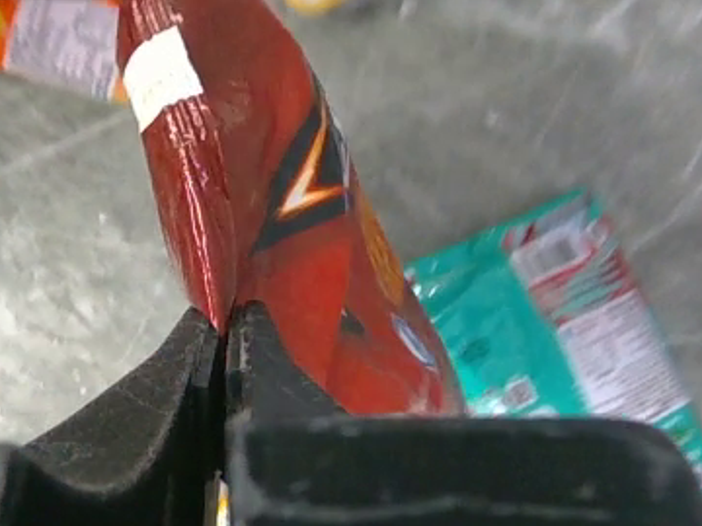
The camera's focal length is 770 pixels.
Operator: Find how much deeper the surface at [624, 388] is than the maroon packet at [248, 149] in this image. (in centimeters) Roughly is fine.
Robot: 24
Operator: Find how much deeper the surface at [22, 351] is than the surface at [229, 376] in this image. (in centimeters) Roughly is fine.
Robot: 31
Operator: Find how much deeper the surface at [86, 306] is than the surface at [293, 207] in this image. (in centimeters) Roughly is fine.
Robot: 26
Operator: I need the actual distance from the maroon packet at [248, 149] to the surface at [328, 260], not the on-screen one. (in centimeters) Roughly is fine.
Robot: 3
Operator: Where along the depth axis is the surface at [312, 137], counting from the camera (centimeters)? Roughly is fine.
Robot: 16
